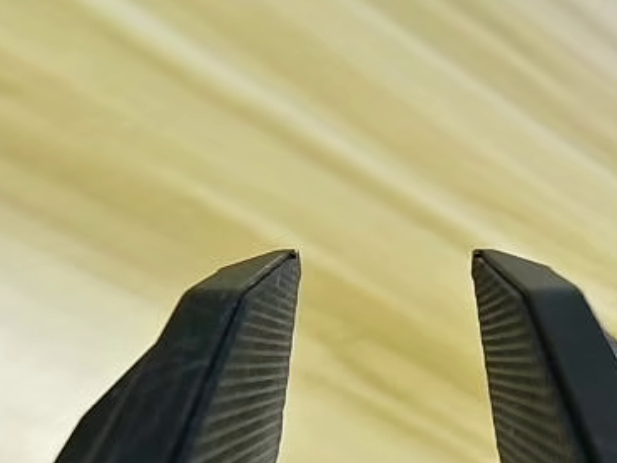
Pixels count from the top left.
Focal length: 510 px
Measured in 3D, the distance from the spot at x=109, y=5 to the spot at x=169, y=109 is 6.2 cm.
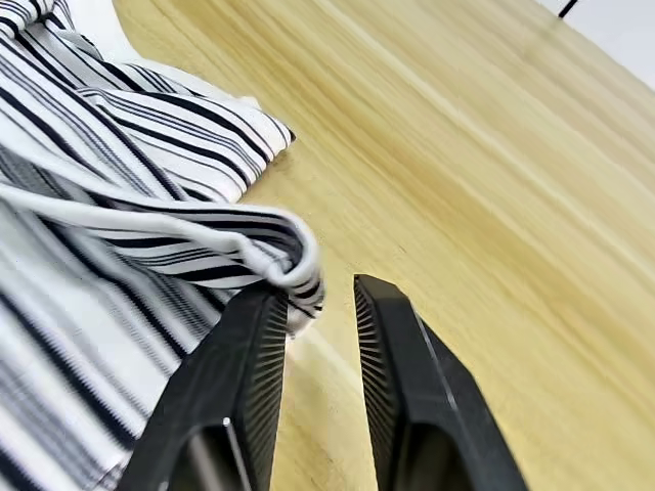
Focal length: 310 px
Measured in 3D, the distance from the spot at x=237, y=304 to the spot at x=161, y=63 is 17.2 cm.
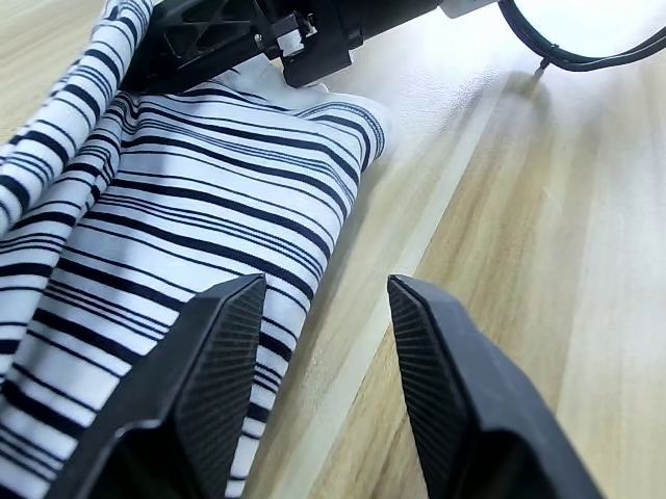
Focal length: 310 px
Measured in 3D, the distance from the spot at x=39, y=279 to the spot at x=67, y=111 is 4.8 cm.
